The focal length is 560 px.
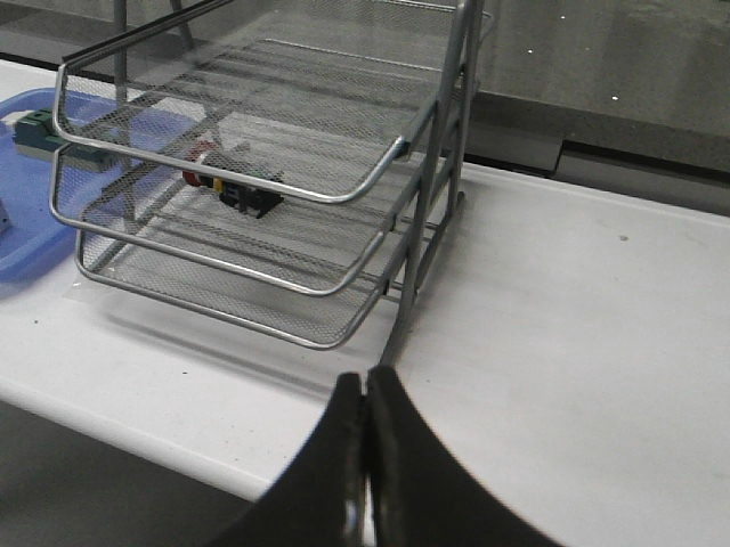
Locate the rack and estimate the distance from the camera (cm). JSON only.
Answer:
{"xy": [342, 194], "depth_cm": 33.2}

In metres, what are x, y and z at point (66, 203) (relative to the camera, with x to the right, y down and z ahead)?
(-0.220, -0.043, 0.422)

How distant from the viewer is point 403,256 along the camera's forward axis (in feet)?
1.433

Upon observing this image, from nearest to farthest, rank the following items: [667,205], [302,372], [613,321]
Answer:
[302,372] < [613,321] < [667,205]

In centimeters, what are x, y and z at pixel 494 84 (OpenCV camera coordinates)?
(15.3, -20.2, 64.9)

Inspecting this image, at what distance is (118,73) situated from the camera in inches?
17.80

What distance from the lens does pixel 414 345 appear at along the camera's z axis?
0.466 meters

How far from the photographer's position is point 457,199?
24.42 inches

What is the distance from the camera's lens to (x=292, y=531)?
62mm

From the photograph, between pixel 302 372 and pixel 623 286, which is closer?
pixel 302 372

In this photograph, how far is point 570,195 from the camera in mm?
650

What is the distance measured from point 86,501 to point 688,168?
1129 mm

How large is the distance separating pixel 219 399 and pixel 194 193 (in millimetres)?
197

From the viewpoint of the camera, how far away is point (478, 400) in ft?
1.398

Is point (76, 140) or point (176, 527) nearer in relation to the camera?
point (76, 140)

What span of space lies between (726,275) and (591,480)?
0.296m

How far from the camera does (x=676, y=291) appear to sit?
1.743 ft

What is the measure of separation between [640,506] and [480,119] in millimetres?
436
